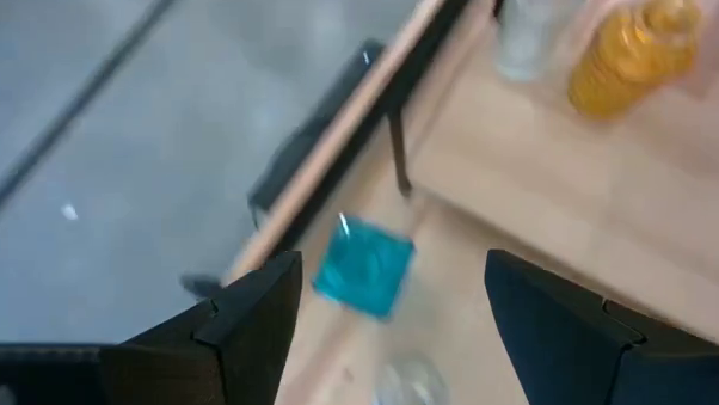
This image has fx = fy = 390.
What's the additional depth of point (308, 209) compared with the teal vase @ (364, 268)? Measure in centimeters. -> It's 9.6 cm farther away.
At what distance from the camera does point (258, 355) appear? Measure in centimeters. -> Point (258, 355) sits about 7.3 cm away.
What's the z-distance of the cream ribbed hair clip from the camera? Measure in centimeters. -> I can't see the cream ribbed hair clip here.
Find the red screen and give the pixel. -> I don't see any red screen in this image.
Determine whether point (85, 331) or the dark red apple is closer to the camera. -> I don't see a dark red apple.
